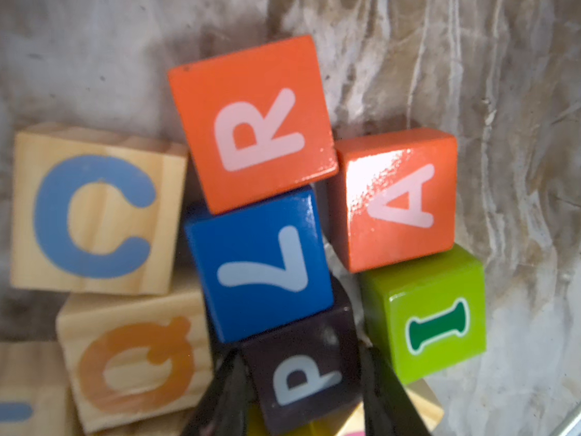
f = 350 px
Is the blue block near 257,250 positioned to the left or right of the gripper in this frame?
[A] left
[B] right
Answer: [A] left
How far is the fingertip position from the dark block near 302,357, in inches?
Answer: 0.4 in
